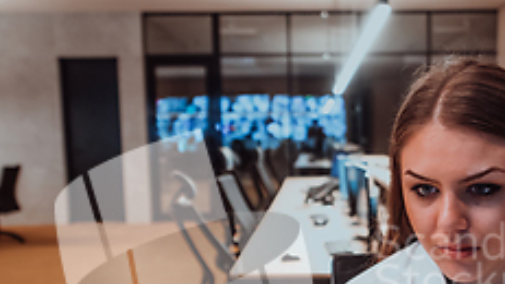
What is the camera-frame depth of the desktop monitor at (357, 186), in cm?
439.1
